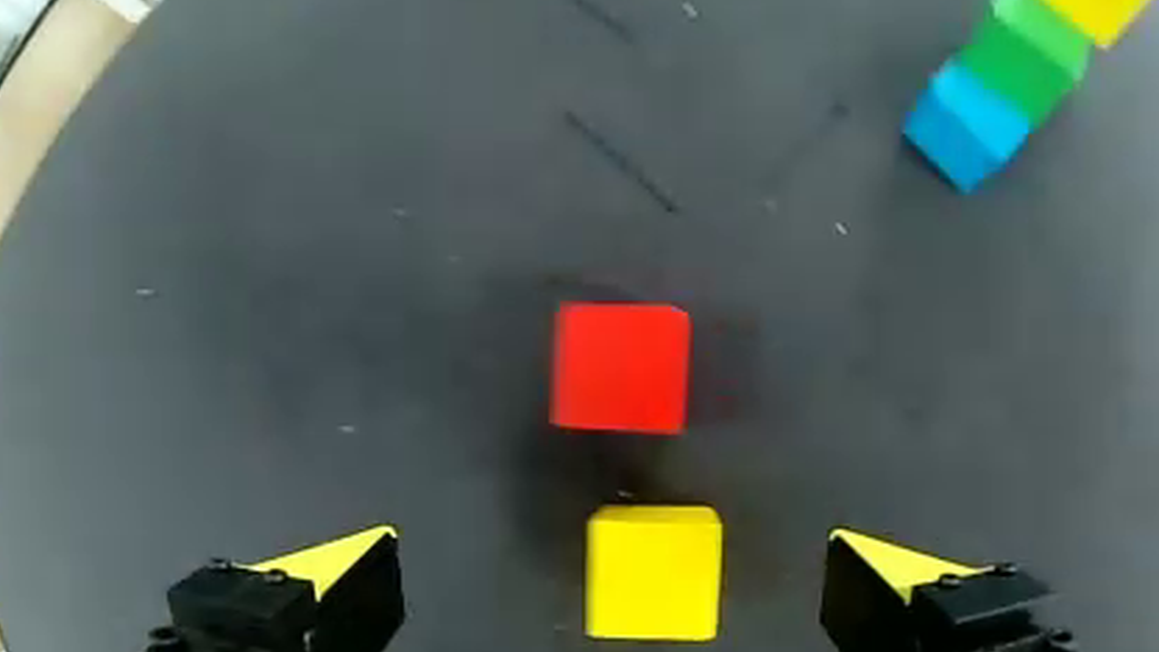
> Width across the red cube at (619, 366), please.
32 mm
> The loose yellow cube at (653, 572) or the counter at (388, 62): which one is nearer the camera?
The loose yellow cube
